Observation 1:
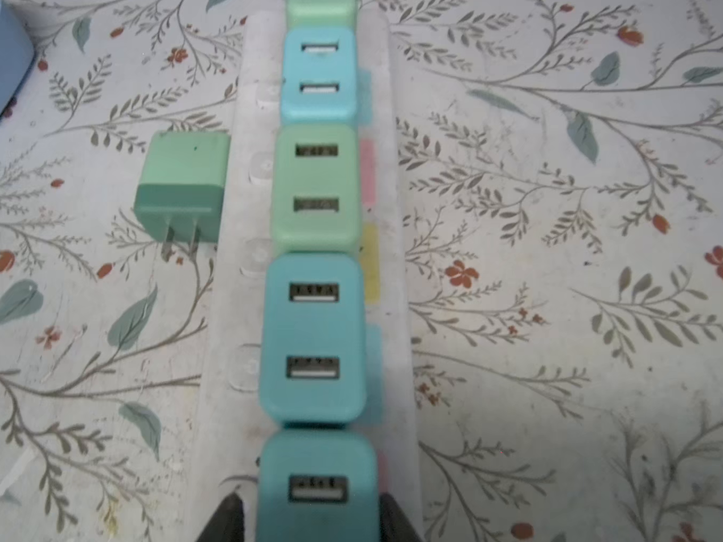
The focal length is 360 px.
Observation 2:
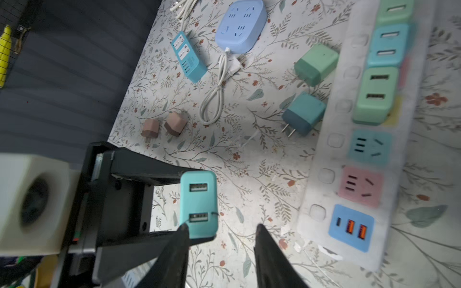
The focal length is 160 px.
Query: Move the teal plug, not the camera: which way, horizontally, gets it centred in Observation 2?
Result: Left.
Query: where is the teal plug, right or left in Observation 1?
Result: Left.
